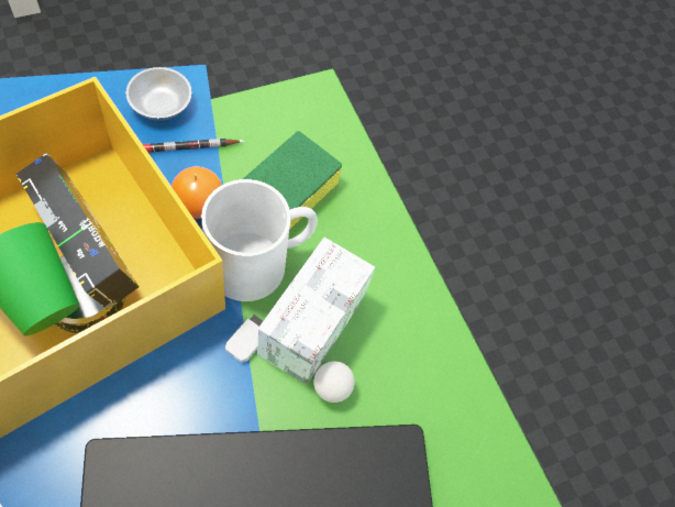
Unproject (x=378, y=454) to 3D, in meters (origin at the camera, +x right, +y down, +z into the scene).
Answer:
(0.042, 0.206, 0.719)

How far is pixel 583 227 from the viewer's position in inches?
78.52

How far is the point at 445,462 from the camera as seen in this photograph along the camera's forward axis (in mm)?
736

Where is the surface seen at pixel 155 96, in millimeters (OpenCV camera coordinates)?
(-232, -200, 904)

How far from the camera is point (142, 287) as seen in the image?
0.783 meters

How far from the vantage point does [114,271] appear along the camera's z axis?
0.681m

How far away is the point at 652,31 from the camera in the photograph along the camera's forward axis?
7.849 ft

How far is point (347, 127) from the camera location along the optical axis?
92.3cm

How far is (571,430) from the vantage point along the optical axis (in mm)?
1714

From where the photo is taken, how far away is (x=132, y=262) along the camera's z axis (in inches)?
31.31

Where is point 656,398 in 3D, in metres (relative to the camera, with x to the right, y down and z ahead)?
(0.809, 0.368, 1.779)

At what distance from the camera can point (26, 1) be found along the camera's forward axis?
81.38 inches
